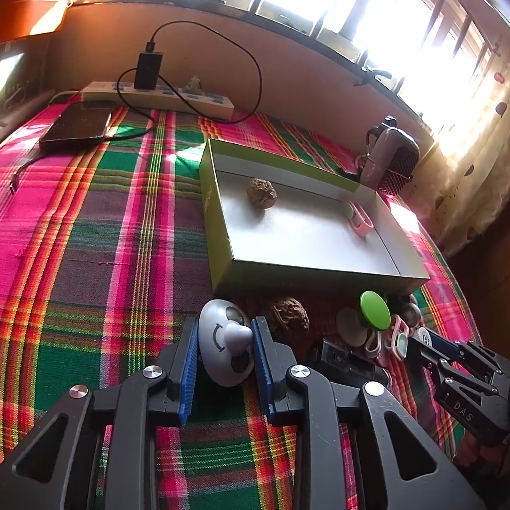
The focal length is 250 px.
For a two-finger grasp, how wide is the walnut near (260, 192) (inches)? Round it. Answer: around 1 inch
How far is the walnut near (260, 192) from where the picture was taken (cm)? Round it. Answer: around 21 centimeters
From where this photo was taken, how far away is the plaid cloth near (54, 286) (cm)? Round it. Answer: around 12 centimeters
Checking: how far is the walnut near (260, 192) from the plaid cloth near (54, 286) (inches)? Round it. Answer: around 7 inches
